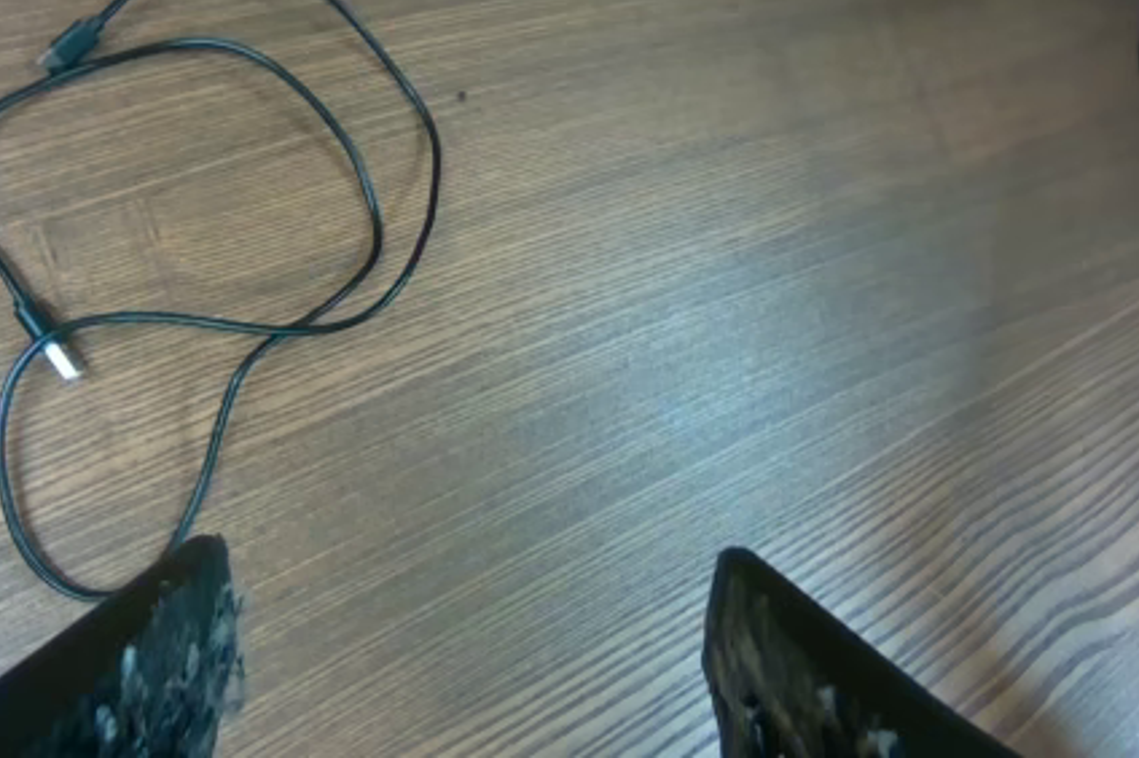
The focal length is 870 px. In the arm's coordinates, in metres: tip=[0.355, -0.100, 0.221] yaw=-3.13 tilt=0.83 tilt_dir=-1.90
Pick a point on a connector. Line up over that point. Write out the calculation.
Connector: at (65, 49)
Spot straight below the gripper: (241, 565)
Error right in the image ~ -0.083 m
Error up in the image ~ 0.181 m
Image right, in the arm's axes = (cos(yaw), sin(yaw)) = (cos(-3.13), sin(-3.13)) = (-1.000, -0.012)
Image up, in the arm's axes = (-sin(yaw), cos(yaw)) = (0.012, -1.000)
Move = error right * image right + error up * image up = -0.083 * (-1.000, -0.012) + 0.181 * (0.012, -1.000) = (0.085, -0.180) m
Target = tip + move = (0.355, -0.100) + (0.085, -0.180) = (0.440, -0.280) m
Distance to move = sqrt(0.085**2 + (-0.180)**2) = 0.199 m
Already lined up (within 0.02 m)? 0.199 >= 0.02, so no
